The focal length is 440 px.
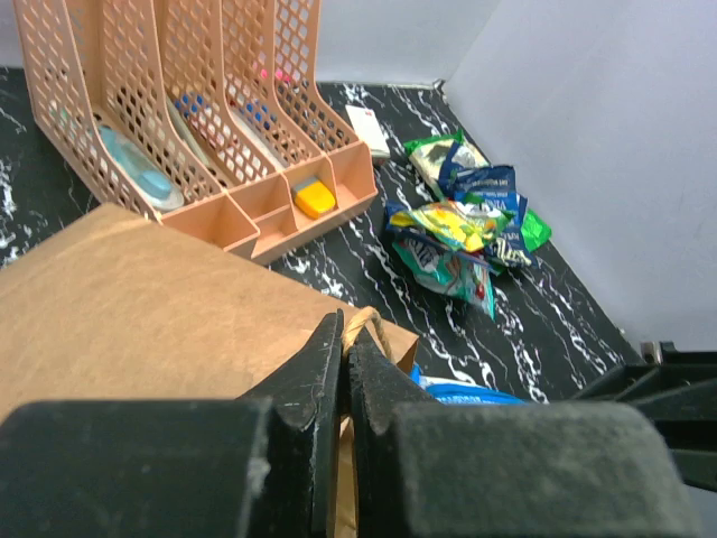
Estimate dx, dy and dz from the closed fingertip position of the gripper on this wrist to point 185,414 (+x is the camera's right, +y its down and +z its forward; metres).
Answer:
(-0.011, -0.008, -0.116)

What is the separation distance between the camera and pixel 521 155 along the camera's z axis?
920 mm

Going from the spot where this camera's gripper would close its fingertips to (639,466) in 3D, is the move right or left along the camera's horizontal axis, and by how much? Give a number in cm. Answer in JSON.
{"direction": "right", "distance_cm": 2.2}

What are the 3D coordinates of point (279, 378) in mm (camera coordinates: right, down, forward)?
(-15, 22, 92)

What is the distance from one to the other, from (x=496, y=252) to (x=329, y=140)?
314mm

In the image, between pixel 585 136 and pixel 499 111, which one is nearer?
pixel 585 136

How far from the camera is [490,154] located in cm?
98.5

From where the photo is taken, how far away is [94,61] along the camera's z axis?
527 mm

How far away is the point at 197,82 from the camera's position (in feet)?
1.875

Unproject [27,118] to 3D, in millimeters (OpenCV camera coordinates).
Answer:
(-399, -190, 535)

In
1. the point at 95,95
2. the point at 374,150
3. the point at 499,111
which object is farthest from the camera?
the point at 499,111

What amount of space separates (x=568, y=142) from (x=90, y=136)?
2.600ft

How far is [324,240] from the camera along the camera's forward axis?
616 mm

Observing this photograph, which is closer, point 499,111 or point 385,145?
point 385,145

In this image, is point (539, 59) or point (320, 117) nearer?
point (320, 117)

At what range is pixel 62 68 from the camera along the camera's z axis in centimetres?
42.6

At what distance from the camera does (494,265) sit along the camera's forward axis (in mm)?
718

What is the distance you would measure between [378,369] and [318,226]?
0.503 meters

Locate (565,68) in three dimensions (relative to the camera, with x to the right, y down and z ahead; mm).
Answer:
(403, -381, 815)

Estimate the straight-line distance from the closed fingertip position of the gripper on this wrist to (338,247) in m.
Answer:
0.474

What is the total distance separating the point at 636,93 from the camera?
0.725 meters

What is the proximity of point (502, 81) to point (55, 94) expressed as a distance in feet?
2.693

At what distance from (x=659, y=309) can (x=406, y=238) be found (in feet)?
1.628

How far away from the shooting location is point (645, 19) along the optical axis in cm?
70.1

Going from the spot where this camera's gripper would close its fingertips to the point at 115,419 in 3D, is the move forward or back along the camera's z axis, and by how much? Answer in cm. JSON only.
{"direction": "back", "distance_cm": 11.7}

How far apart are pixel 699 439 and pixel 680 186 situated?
2.124 ft

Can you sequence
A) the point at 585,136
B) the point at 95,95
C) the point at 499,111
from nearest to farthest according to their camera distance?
the point at 95,95 → the point at 585,136 → the point at 499,111
